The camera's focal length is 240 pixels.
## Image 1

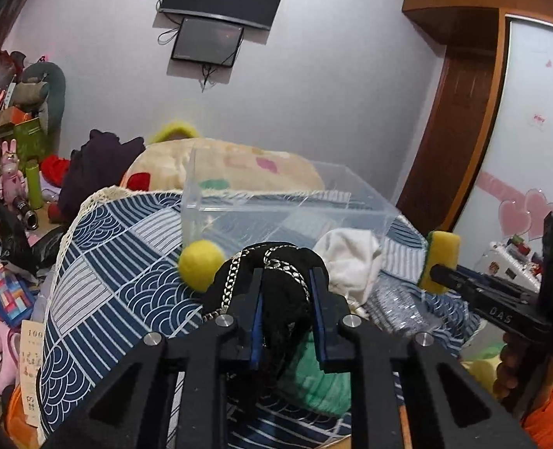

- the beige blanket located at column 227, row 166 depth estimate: 349 mm
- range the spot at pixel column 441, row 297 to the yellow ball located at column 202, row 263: 296 mm
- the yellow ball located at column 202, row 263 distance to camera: 193 mm
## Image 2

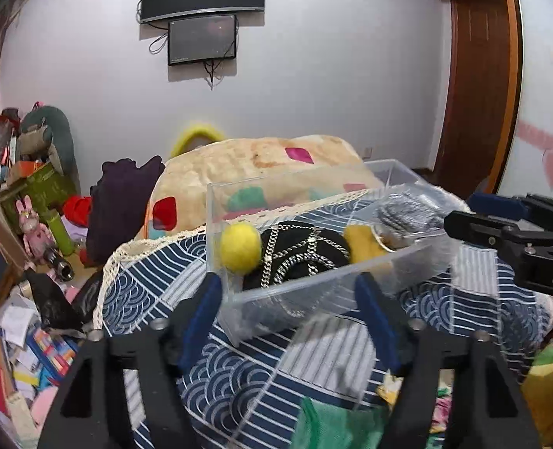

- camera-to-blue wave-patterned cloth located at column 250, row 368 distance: 176 mm
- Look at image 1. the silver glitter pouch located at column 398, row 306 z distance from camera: 196 mm
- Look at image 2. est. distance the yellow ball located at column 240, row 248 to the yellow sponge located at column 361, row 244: 120 mm
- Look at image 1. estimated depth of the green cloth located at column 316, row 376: 124 mm
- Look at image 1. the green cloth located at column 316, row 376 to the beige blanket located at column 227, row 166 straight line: 304 mm
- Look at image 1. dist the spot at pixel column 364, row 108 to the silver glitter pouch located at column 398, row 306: 1941 mm
